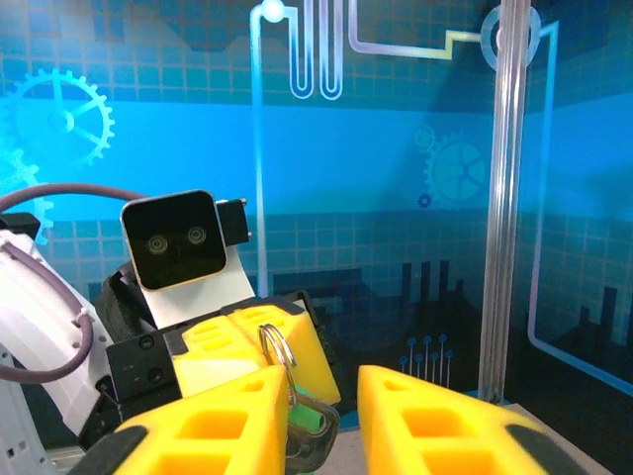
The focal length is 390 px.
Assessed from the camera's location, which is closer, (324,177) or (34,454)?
(34,454)

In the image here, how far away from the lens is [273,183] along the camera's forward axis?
701mm

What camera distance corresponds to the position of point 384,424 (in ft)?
0.211

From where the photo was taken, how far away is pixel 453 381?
0.862 metres

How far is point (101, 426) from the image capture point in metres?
0.266

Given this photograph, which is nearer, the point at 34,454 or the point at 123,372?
the point at 123,372

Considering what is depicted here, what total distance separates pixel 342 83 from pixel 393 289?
16.14 inches

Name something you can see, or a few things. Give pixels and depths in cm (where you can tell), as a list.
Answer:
- bright-green tag [313, 420]: 12.1 cm
- thin grey metal split ring [276, 345]

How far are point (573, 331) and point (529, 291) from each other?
114mm

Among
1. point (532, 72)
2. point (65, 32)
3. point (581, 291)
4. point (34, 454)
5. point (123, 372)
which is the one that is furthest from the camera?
point (532, 72)

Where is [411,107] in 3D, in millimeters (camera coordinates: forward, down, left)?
(746, -259, -182)

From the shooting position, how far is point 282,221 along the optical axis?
0.715 meters

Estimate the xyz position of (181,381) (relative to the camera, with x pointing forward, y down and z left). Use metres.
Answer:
(0.123, 0.045, 0.044)

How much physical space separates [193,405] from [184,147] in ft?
2.122

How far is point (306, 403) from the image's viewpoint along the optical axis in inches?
4.52

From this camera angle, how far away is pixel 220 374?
0.384ft

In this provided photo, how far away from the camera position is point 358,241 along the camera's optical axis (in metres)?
0.758

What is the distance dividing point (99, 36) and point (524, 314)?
91.9 centimetres
